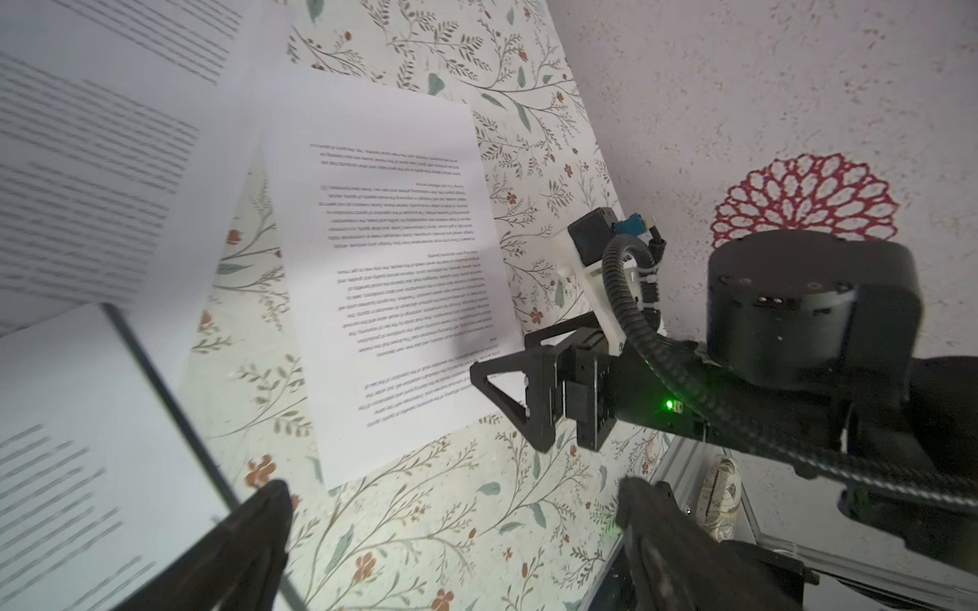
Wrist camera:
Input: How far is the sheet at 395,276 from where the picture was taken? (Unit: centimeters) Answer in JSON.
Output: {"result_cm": 28.6}
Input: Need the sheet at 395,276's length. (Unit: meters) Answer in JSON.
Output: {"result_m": 0.296}
